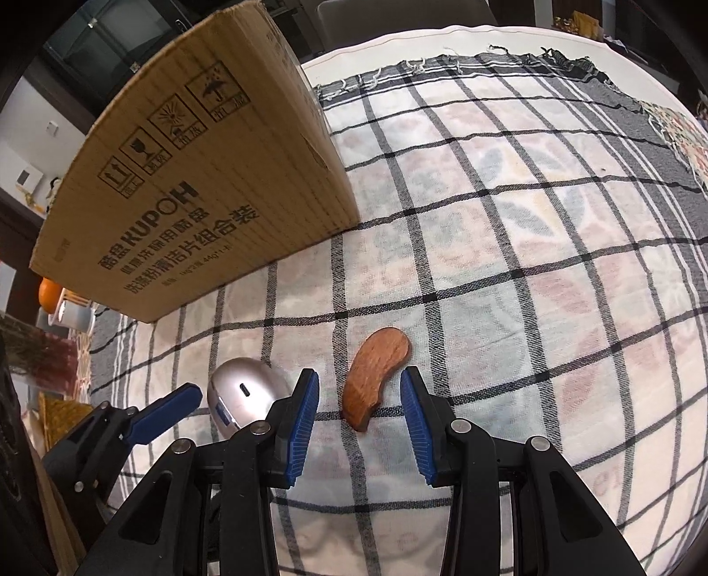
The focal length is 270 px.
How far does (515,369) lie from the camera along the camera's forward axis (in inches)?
4.73

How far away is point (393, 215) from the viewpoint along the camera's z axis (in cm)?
17.1

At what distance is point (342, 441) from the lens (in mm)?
136

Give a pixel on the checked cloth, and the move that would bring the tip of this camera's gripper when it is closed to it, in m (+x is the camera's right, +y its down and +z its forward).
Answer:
(531, 222), offset (0.107, -0.088, 0.011)

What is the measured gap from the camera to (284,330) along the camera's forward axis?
168 millimetres

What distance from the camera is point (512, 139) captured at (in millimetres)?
162

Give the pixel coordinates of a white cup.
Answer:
(75, 317)

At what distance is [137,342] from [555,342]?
36.2cm

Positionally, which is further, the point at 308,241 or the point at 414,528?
the point at 308,241

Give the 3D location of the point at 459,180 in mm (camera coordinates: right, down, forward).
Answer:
(69, -85, 164)

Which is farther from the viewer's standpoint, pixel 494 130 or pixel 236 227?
pixel 494 130

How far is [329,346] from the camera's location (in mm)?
156

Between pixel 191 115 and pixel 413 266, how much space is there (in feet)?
0.453

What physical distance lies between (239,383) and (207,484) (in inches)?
2.93

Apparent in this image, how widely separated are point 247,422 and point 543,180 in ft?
0.793

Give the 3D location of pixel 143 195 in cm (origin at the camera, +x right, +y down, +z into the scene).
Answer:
(-10.7, -5.5, 9.6)

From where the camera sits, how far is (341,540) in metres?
0.115

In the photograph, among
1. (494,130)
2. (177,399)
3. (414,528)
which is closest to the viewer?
(414,528)

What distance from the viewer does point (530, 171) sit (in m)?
0.150
